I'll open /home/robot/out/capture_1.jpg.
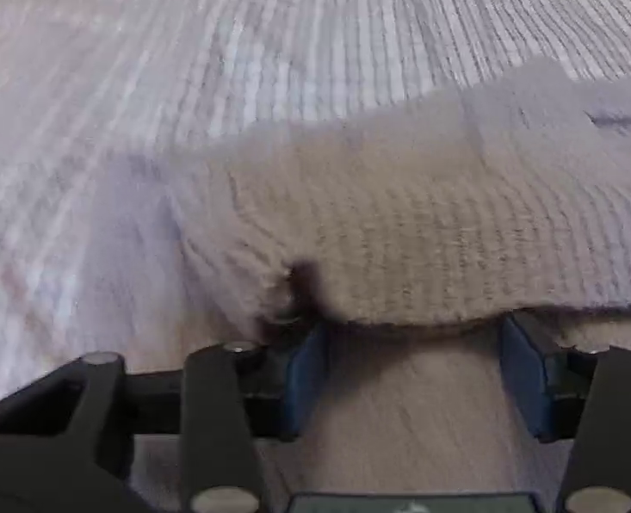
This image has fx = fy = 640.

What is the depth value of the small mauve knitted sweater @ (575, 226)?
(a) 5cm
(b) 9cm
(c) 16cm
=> c
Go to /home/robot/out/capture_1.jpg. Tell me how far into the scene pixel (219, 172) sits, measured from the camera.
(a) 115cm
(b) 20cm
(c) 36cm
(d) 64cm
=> b
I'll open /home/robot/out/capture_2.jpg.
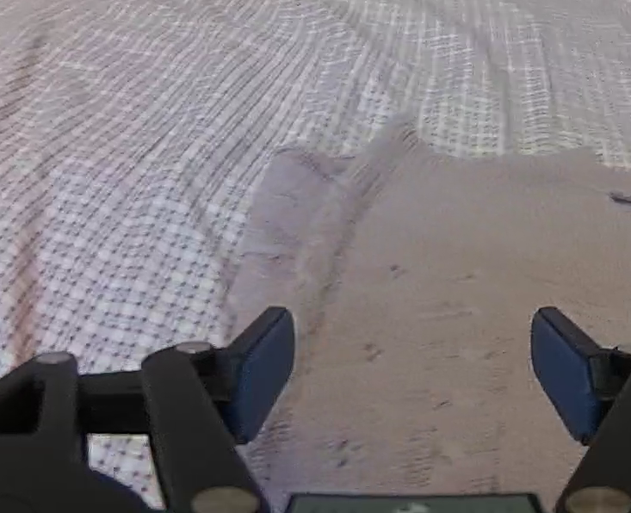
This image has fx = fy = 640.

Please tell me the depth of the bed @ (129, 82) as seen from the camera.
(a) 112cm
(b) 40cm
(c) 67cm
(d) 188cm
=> b
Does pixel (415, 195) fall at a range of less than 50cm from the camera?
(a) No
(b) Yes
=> b
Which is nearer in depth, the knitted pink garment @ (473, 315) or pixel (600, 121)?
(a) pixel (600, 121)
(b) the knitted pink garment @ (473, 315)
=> b
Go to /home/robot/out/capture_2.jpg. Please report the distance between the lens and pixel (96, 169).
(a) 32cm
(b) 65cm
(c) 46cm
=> a
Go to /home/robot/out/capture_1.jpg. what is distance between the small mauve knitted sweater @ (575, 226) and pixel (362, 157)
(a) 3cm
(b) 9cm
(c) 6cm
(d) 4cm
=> b
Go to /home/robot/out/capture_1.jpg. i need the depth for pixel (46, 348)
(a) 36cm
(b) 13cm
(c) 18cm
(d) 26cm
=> c
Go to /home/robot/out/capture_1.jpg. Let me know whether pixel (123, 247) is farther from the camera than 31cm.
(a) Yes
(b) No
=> b
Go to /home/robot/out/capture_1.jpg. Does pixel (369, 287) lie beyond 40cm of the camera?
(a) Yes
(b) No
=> b
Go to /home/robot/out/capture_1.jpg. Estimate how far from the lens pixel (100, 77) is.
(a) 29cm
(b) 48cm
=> a
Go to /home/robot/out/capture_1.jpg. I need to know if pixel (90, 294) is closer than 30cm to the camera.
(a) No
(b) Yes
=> b
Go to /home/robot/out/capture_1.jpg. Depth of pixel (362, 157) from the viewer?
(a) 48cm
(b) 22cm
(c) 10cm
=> b
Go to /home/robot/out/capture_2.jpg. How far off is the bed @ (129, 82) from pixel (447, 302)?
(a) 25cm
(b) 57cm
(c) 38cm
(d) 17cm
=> a
